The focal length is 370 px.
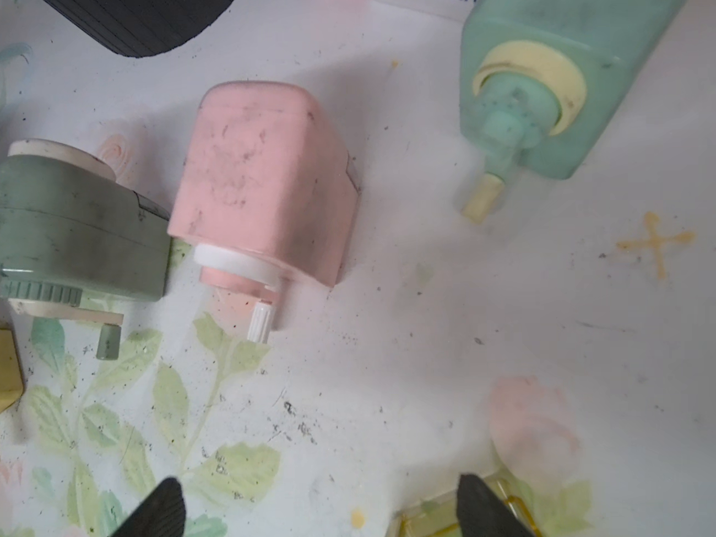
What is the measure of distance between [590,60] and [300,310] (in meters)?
0.151

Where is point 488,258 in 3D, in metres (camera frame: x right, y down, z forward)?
(0.061, -0.004, 0.183)

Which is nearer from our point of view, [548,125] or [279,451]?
[548,125]

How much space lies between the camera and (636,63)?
113 mm

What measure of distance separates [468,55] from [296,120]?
0.206ft

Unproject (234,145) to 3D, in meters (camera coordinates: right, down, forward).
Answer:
(-0.047, -0.042, 0.135)

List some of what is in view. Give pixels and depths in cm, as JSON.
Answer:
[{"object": "shavings", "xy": [295, 418], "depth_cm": 19.1}]

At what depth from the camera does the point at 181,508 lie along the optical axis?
0.083 meters

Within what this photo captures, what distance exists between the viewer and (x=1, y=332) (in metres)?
0.245

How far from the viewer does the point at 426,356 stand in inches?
7.16

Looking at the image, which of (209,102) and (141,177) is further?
(141,177)

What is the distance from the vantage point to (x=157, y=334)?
22.1cm

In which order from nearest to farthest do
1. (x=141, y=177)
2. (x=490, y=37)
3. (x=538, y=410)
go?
(x=490, y=37) → (x=538, y=410) → (x=141, y=177)

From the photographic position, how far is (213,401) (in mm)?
204

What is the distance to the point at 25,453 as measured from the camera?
23.2cm

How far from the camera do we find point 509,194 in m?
0.186

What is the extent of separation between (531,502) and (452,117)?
171 millimetres

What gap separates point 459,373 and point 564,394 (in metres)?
0.042
